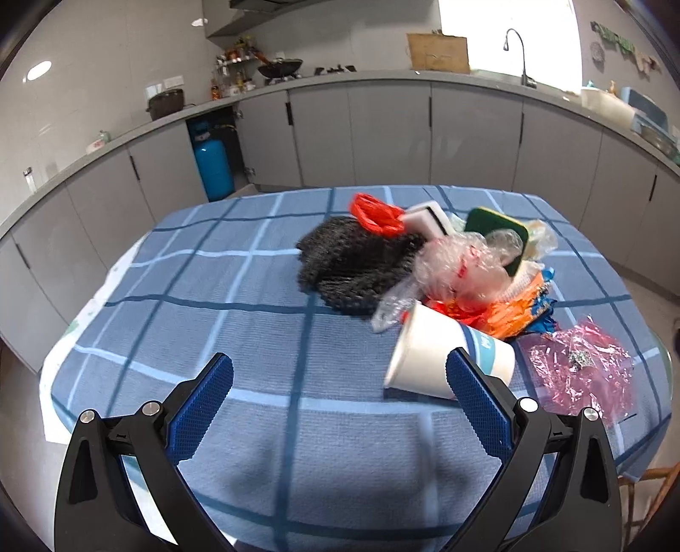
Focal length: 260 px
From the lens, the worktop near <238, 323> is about 27 cm away.
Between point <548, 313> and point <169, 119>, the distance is 169 cm.
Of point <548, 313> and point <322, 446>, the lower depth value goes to point <322, 446>.
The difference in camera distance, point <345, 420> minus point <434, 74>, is -64 cm.
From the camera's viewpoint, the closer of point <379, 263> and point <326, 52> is point <379, 263>.
